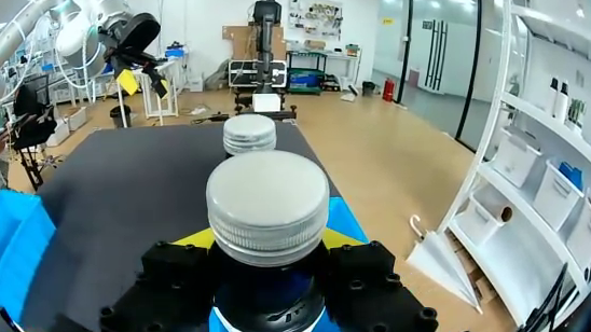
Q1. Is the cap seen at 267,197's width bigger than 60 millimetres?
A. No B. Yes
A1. A. No

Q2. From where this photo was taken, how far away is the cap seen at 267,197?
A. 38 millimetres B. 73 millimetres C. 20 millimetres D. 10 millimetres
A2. B. 73 millimetres

